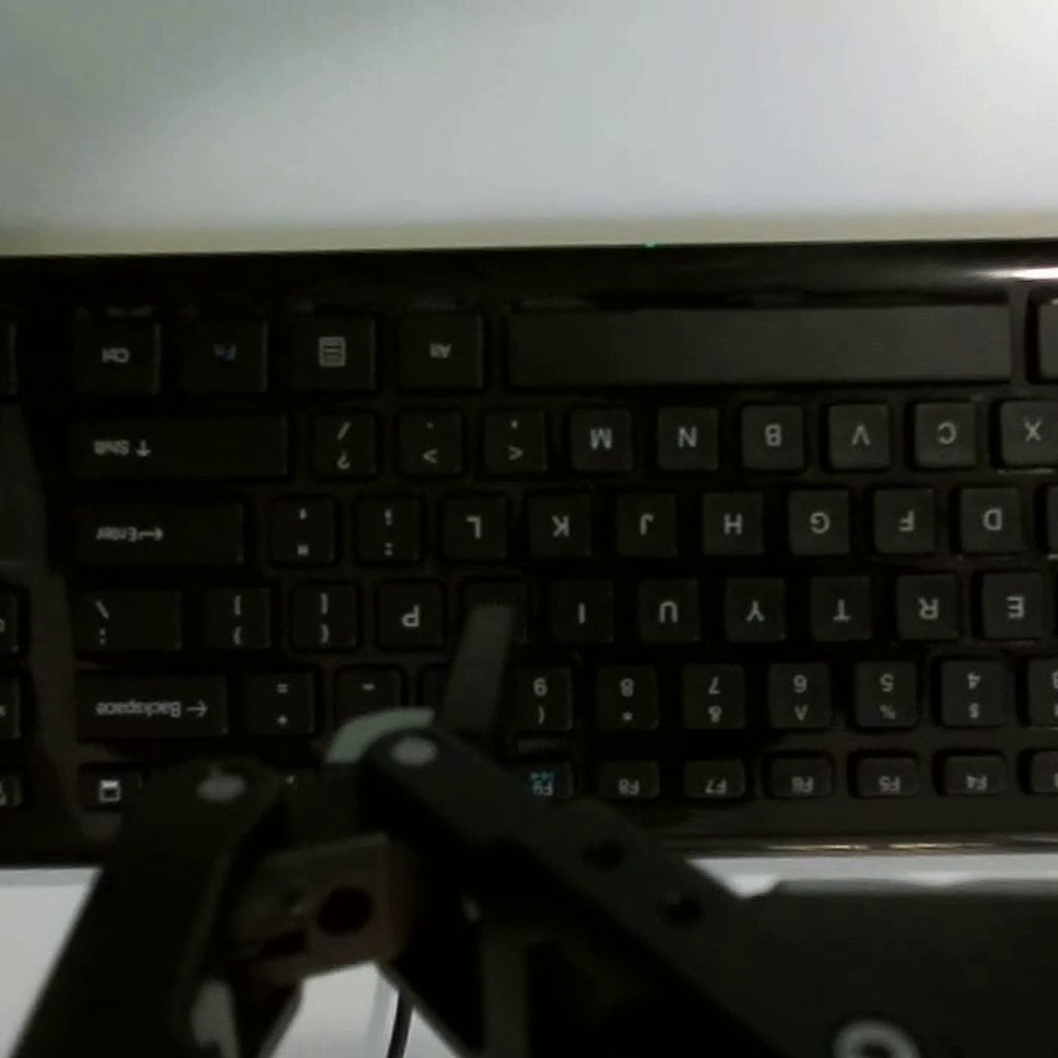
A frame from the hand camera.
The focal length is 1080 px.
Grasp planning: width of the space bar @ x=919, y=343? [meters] approximately 0.016 m
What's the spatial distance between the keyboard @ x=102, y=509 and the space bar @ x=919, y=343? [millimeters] approximately 182 mm
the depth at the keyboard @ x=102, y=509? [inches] approximately 9.3 in
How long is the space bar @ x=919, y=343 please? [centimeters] approximately 10.9 cm
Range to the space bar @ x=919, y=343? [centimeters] approximately 23.5 cm
